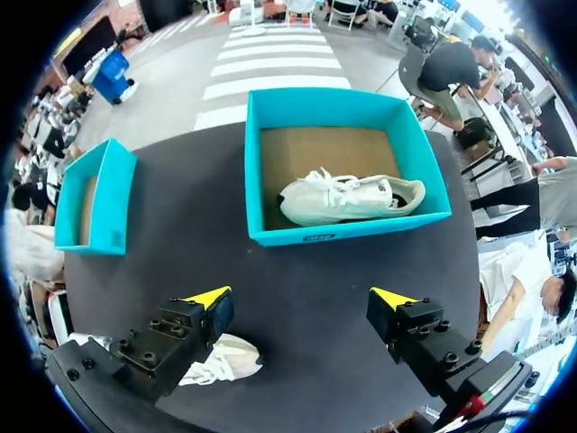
Work out how far the point at (214, 84) is from the white shoe at (347, 199).
[A] 138.8 cm [B] 95.3 cm [C] 294.2 cm [D] 202.1 cm
[D] 202.1 cm
am i right that the point at (214, 84) is further from camera than the point at (418, 134)
[A] No [B] Yes
[B] Yes
I want to know how far the point at (363, 283) is from the camera.
[A] 9.3 cm [B] 18.9 cm [C] 4.6 cm [D] 38.5 cm
[D] 38.5 cm
What is the true 3D distance from the point at (193, 261) to the point at (418, 134)?
[A] 94.0 cm [B] 22.5 cm [C] 36.2 cm [D] 58.3 cm
[D] 58.3 cm
i need the depth for the white shoe at (347, 199)
[A] 4.9 cm [B] 31.5 cm [C] 9.2 cm [D] 17.0 cm
[B] 31.5 cm
In this image, is the point at (367, 234) over 20 cm away from the camera?
[A] Yes [B] No
[A] Yes
